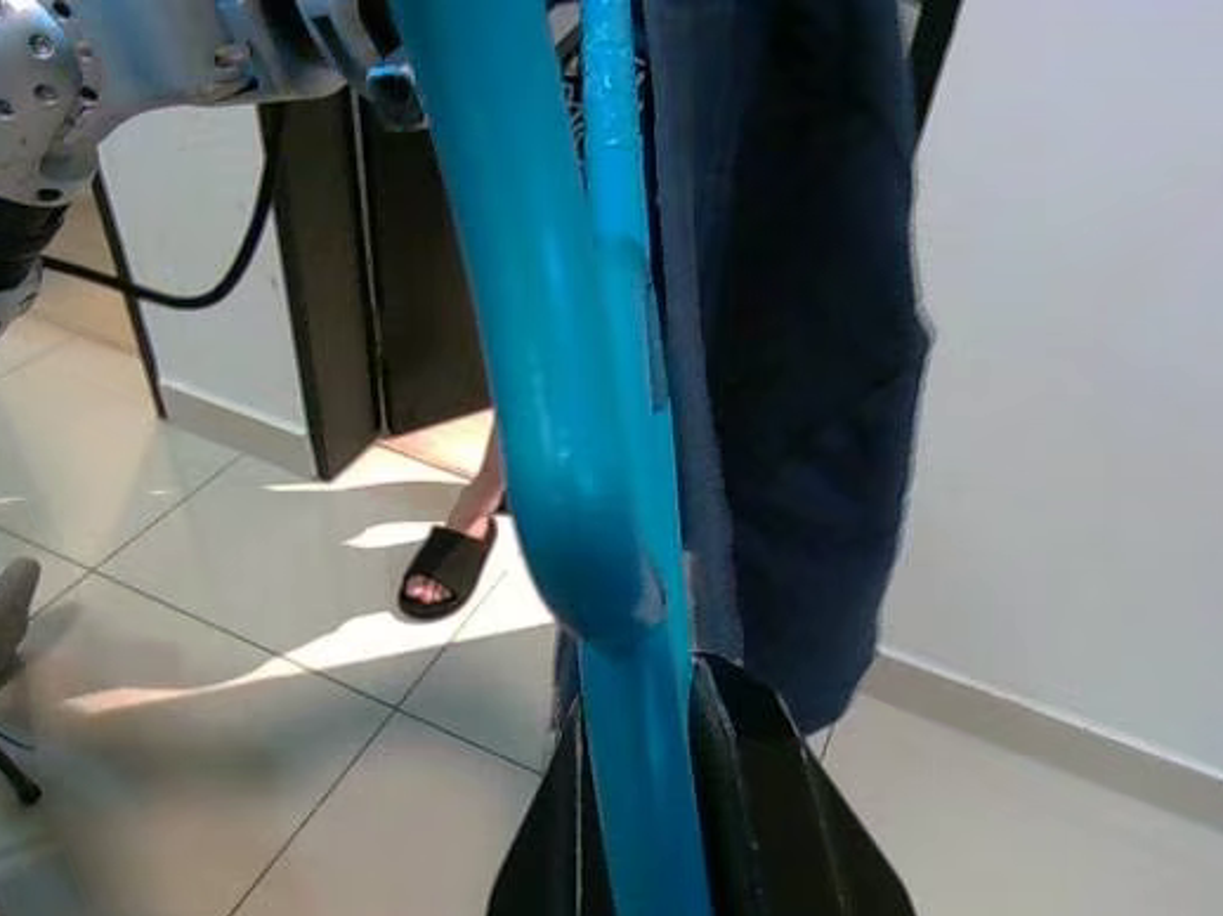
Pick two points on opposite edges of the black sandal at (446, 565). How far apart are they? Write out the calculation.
True size ≈ 9.2 cm
Endpoints: (418, 552), (477, 581)
Apparent size = √((477 - 418)² + (581 - 552)²) = 66 px
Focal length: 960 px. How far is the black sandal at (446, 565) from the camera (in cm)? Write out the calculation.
Depth = focal length × true size / apparent size = 960 × 9.2 / 66 = 133.8 cm
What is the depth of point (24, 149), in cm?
26.3
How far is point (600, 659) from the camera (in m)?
0.060
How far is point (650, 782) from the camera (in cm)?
6.1
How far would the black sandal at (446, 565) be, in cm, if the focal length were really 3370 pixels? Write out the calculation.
Depth = focal length × true size / apparent size = 3370 × 9.2 / 66 = 469.8 cm
